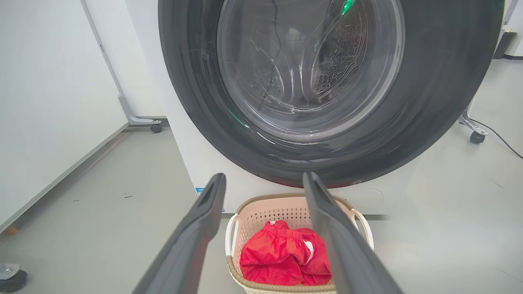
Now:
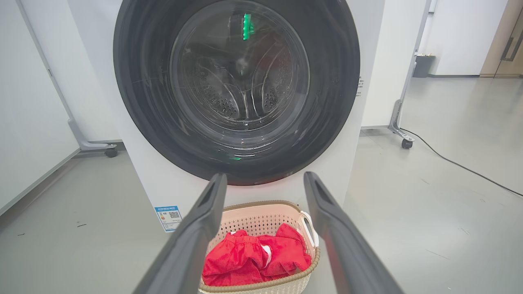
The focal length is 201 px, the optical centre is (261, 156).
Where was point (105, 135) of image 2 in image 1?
[151, 111]
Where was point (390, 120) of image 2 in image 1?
hidden
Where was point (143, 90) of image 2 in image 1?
[188, 62]
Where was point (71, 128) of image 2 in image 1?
[121, 103]
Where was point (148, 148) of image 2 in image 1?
[191, 126]
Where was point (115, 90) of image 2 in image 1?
[159, 62]
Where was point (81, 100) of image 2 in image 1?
[129, 76]
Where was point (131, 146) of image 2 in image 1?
[174, 123]
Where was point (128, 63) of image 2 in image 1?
[173, 31]
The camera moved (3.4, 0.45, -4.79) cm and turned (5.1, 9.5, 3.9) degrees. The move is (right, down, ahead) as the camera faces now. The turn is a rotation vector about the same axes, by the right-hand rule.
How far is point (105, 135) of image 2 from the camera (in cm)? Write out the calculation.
Match in image 1: (151, 111)
Lens distortion: small
With the camera's turn undone = (151, 111) rotated by (-5.1, -9.5, -3.9) degrees = (102, 135)
Parallax in x = 102 - 105 = -3 px, too small to triangulate
Estimated depth ~ 113.4 cm
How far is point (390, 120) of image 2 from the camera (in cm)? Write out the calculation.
Match in image 1: hidden, so can't triangulate
Estimated depth ~ 114.8 cm
